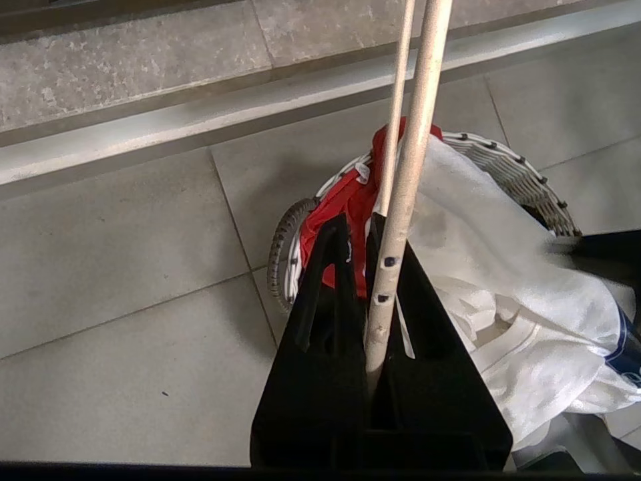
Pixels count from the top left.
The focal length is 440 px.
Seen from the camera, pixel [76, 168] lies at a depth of 69 centimetres.
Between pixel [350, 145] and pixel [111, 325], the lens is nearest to pixel [111, 325].
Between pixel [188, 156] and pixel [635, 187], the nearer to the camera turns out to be pixel [188, 156].
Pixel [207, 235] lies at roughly 79 centimetres from the camera.
